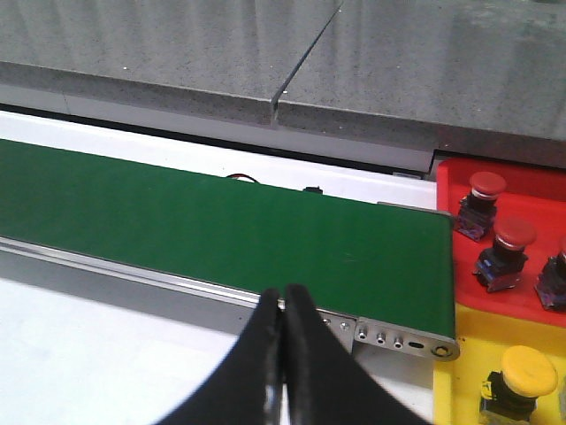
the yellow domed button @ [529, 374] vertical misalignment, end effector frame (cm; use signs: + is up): -15.3
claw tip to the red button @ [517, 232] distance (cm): 37.9
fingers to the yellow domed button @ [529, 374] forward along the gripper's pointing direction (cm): 15.3
